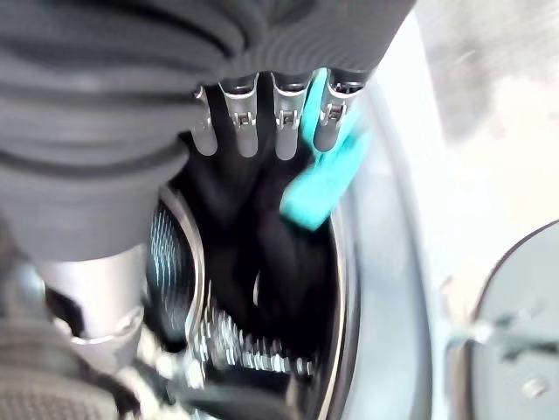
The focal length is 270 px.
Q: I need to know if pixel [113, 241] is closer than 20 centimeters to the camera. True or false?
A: true
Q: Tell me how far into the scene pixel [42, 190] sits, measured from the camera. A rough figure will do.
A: Around 0.05 meters.
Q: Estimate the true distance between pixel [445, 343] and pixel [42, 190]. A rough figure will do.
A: They're about 0.24 meters apart.
